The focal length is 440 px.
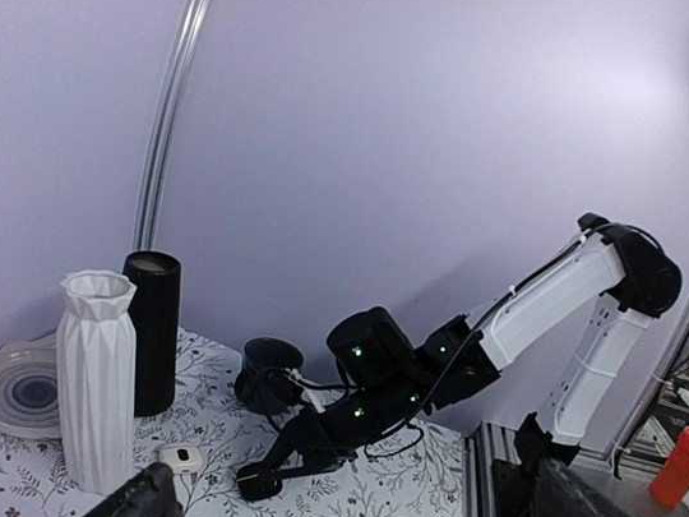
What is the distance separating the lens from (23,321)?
54.6cm

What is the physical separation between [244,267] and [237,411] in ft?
0.905

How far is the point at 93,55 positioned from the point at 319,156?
402 mm

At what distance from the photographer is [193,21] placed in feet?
2.273

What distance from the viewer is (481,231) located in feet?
2.210

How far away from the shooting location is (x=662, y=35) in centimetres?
52.7

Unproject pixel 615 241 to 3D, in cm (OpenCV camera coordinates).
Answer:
(27.9, -1.9, 38.9)

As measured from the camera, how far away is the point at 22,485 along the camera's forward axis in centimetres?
33.9

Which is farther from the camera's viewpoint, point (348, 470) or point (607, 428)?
point (607, 428)

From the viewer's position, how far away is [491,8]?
0.593 m

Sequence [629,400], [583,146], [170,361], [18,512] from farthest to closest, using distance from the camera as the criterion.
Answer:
[629,400], [583,146], [170,361], [18,512]

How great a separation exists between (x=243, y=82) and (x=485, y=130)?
419 millimetres

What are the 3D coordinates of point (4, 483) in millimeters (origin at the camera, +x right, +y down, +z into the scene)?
(-373, 240, 329)

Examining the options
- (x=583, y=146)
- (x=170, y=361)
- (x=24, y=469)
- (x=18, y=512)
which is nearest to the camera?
(x=18, y=512)

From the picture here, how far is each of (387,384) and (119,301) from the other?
271 mm

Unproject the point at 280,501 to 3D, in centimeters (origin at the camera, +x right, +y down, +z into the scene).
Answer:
(-7.9, 28.9, 46.2)

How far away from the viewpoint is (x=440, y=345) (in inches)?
17.45

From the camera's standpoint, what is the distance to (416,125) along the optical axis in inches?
26.09

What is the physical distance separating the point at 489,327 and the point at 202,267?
22.42 inches

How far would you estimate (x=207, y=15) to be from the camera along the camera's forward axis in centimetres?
70.0

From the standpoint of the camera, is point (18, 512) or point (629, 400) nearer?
point (18, 512)

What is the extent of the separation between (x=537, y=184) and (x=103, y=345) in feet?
2.061

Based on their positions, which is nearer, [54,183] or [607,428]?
[54,183]
